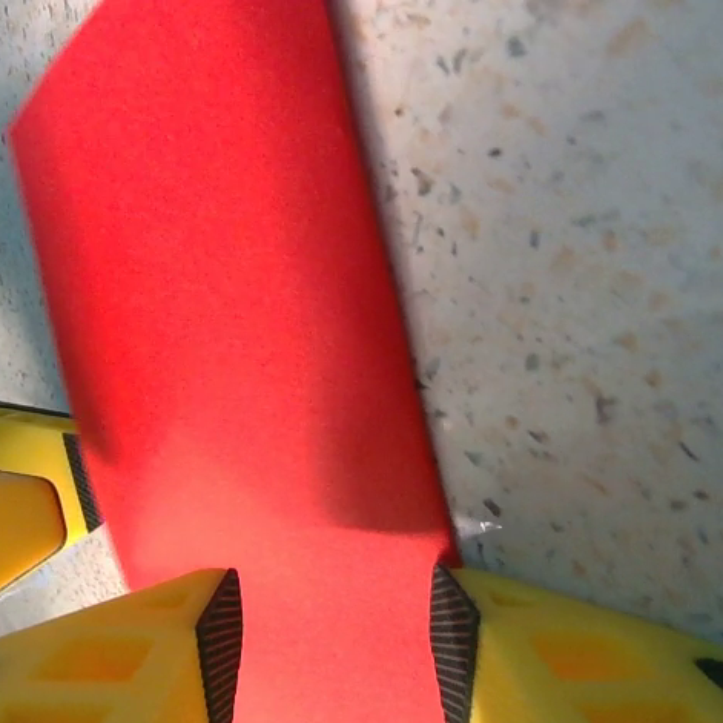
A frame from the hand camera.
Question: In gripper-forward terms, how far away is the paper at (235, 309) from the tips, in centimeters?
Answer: 3.3 cm

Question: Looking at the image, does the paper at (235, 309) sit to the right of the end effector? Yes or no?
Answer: no

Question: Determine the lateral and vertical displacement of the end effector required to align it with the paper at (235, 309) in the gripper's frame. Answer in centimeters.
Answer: 1.8 cm left / 3.5 cm up

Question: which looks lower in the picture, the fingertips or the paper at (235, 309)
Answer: the fingertips

